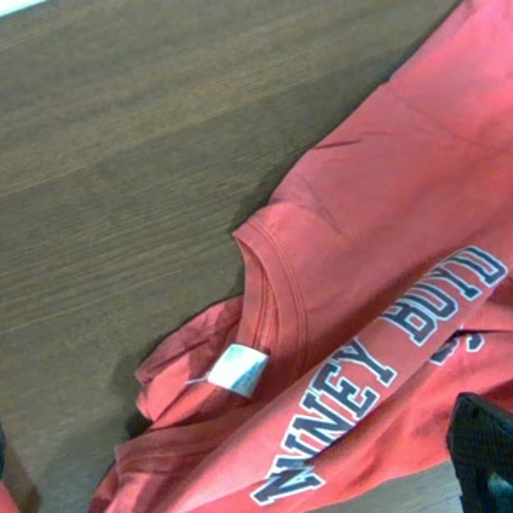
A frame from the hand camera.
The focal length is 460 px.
(1) Project the fingertip-to-cloth at (453, 271) vector onto the approach axis: how long is it? Use mm. Digits only.
Solution: 209
(2) How much do the fingers need to go left or right to get in line with the cloth at (453, 271)? Use mm. Digits only. Positive means right.
Solution: 154
